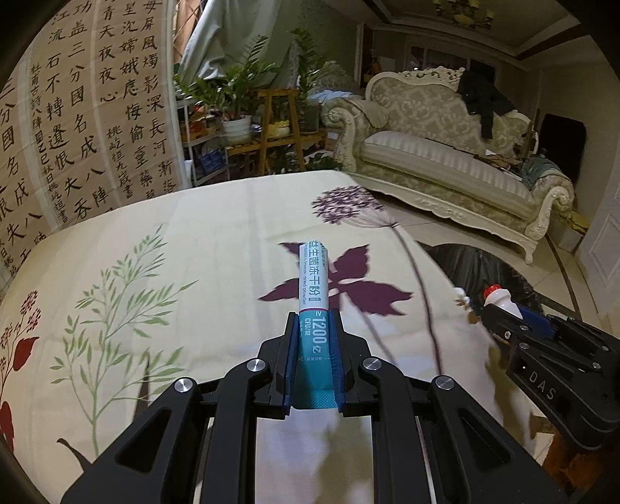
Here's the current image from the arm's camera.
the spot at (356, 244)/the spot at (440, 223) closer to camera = the spot at (356, 244)
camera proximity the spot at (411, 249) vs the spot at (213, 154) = the spot at (411, 249)
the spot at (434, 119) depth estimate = 153.9 cm
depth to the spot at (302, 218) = 30.9 cm
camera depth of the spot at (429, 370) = 15.7 cm
